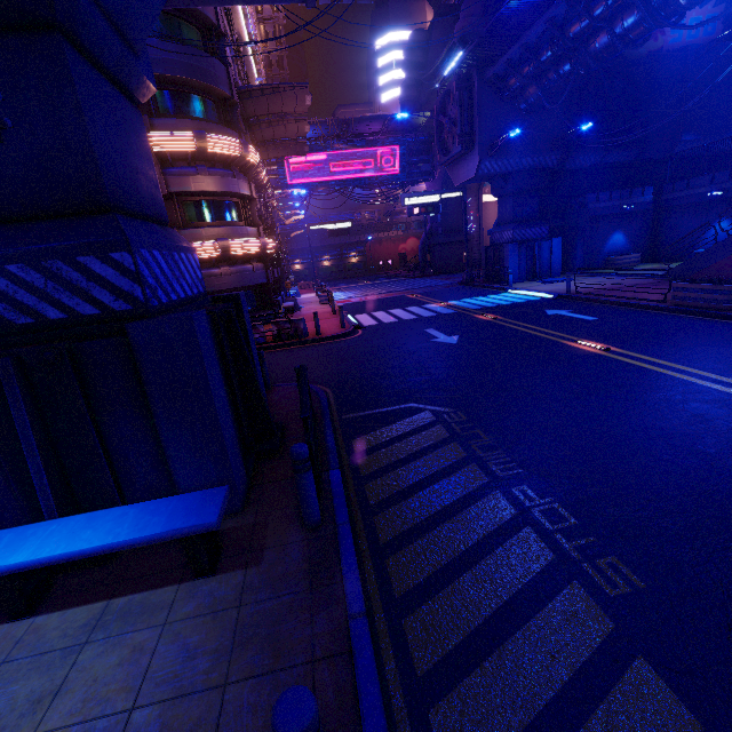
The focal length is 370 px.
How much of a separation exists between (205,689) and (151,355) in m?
3.25

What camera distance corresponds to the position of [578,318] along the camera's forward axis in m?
14.1

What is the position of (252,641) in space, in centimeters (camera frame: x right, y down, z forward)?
(-100, 242, 323)

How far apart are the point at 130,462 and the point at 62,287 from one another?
7.51ft

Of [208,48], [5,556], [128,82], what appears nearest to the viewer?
[5,556]

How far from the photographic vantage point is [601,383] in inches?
316

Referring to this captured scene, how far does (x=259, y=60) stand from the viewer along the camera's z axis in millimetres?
25172

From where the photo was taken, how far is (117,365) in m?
4.37

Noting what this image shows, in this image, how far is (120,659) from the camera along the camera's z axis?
3.21 meters

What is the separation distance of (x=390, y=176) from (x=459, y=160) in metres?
17.8

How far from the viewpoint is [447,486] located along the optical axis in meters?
5.27

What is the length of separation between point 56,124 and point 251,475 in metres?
5.14

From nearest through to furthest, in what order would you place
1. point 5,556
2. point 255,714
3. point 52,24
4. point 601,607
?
point 255,714
point 601,607
point 5,556
point 52,24

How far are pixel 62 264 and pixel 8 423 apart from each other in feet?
6.41

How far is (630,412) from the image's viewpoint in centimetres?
668

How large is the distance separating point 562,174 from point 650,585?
3011 cm

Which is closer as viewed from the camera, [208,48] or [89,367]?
[89,367]

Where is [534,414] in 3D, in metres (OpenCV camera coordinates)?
(3.25, 0.94, 7.04)

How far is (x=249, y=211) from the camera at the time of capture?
20938 mm

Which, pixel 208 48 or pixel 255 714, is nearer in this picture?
pixel 255 714

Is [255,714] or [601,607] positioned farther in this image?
[601,607]

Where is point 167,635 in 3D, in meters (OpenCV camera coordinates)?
(-1.83, 2.49, 3.38)

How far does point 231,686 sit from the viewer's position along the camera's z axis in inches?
114
